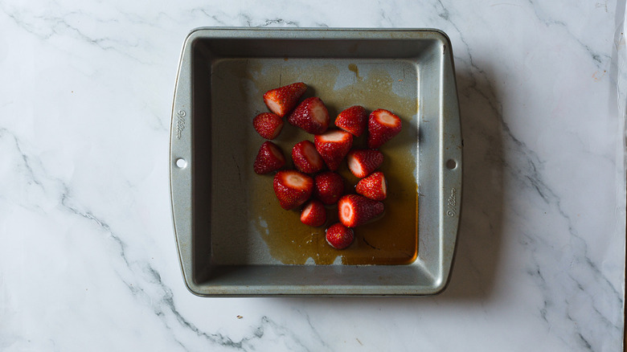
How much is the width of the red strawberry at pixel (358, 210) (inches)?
1.0 in.

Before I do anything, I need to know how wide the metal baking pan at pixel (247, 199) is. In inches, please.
10.2 in.

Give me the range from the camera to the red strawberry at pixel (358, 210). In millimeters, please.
498 mm.

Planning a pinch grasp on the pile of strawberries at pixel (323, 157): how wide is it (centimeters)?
12.5 cm.

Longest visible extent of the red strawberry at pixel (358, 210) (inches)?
1.5 in.

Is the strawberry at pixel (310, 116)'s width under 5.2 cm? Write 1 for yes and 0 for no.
1

